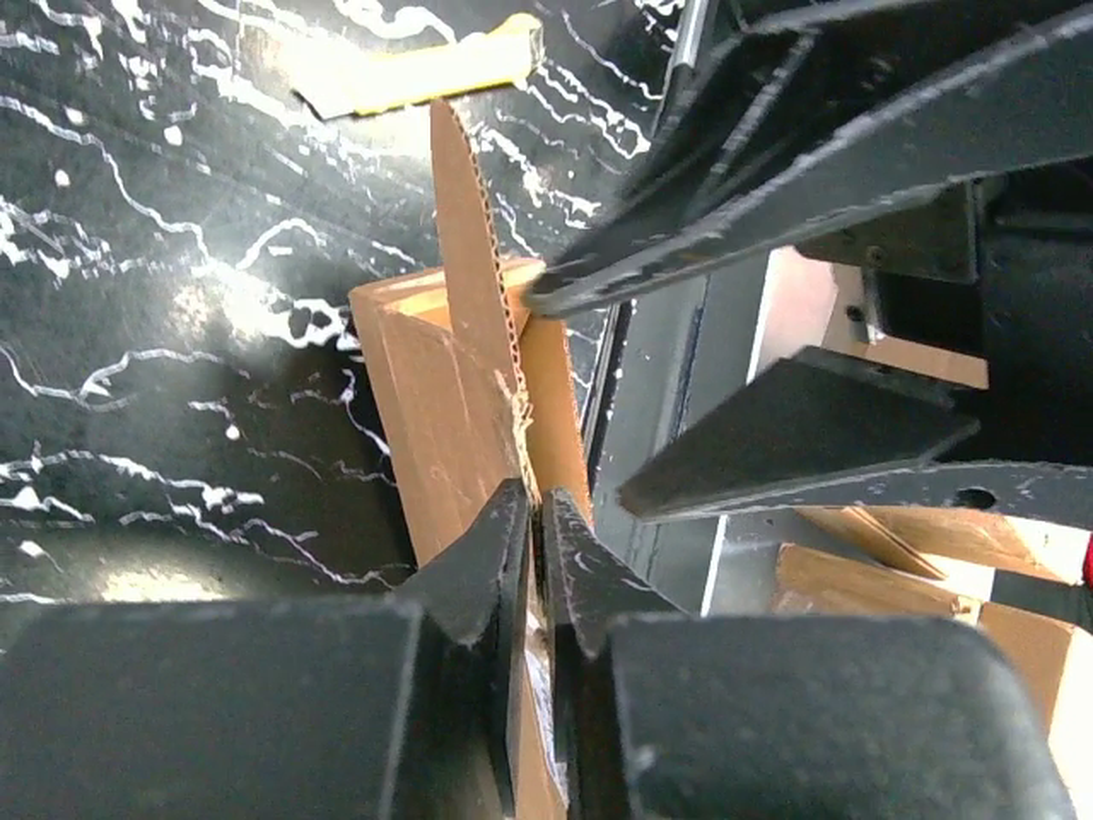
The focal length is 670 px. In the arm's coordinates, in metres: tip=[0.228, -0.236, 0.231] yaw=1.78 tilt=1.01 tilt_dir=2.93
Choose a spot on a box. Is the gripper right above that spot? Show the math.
Box: at (1049, 650)
Spot straight below the gripper: (305, 457)
Gap right in the picture ≈ -0.041 m (measured in the arm's xy plane; from this camera angle, the point appears right of the landing spot)
Gap up in the picture ≈ 0.006 m (measured in the arm's xy plane; from this camera angle, the point appears below the landing spot)
Picture right, in the arm's axes = (cos(yaw), sin(yaw)) = (cos(1.78), sin(1.78)) = (-0.208, 0.978)
Picture up, in the arm's axes = (-sin(yaw), cos(yaw)) = (-0.978, -0.208)
Move = gap right × picture right + gap up × picture up = -0.041 × (-0.208, 0.978) + 0.006 × (-0.978, -0.208) = (0.003, -0.041) m
New position = tip + move = (0.228, -0.236) + (0.003, -0.041) = (0.231, -0.277) m
Length of the move = √(0.003² + (-0.041)²) = 0.041 m
Lined up (within 0.02 m)? 0.041 ≥ 0.02, so no
